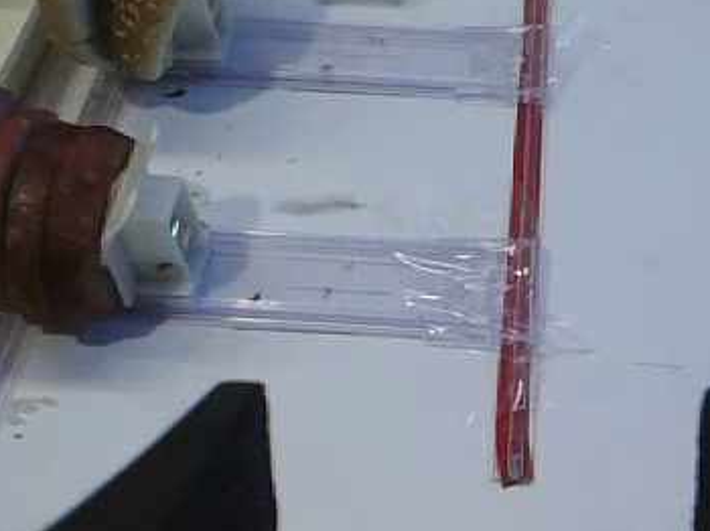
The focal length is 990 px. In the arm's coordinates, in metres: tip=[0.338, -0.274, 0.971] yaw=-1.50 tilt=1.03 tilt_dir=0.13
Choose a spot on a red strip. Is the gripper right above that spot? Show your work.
Red strip: at (530, 96)
Where the gripper would land: below the picture
Offset right in the picture ≈ 0.004 m
Offset up in the picture ≈ 0.221 m
Picture right, in the arm's axes = (cos(yaw), sin(yaw)) = (cos(-1.50), sin(-1.50)) = (0.071, -0.997)
Picture up, in the arm's axes = (-sin(yaw), cos(yaw)) = (0.997, 0.071)
Move = offset right × picture right + offset up × picture up = 0.004 × (0.071, -0.997) + 0.221 × (0.997, 0.071) = (0.221, 0.012) m
Goal = tip + move = (0.338, -0.274) + (0.221, 0.012) = (0.559, -0.262) m
Length of the move = √(0.221² + 0.012²) = 0.221 m
Lined up (within 0.02 m)? 0.221 ≥ 0.02, so no
